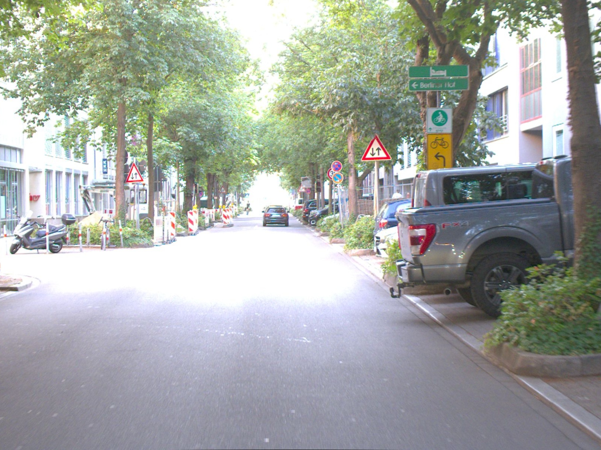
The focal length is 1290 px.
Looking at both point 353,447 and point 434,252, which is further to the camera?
point 434,252

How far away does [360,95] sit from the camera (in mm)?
33874

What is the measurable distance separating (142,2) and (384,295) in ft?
81.9

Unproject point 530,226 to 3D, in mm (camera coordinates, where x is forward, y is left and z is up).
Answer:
(15990, -2847, -15)

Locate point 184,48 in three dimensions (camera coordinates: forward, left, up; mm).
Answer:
(43080, 3868, 5875)

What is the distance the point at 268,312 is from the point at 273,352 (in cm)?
443

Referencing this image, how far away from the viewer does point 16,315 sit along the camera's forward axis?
17.7 metres

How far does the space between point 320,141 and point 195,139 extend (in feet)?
26.6

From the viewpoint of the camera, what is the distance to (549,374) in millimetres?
10870

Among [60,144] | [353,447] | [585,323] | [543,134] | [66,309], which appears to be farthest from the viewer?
[60,144]

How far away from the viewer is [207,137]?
232ft

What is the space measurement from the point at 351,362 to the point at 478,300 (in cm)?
585

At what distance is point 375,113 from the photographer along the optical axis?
3744 cm

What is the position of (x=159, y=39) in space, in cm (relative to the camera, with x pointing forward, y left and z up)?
(4226, 463, 608)

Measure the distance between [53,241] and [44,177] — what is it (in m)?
23.4

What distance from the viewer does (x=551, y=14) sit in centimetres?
2106

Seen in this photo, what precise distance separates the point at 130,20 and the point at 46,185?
935 inches

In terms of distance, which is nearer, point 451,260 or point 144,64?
point 451,260

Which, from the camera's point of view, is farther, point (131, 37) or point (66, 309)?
point (131, 37)

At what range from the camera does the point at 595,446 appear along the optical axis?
831cm

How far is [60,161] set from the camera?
65090 mm

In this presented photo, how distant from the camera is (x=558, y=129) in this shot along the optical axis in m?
40.9

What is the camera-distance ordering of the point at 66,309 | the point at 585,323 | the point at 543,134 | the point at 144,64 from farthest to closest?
the point at 543,134
the point at 144,64
the point at 66,309
the point at 585,323
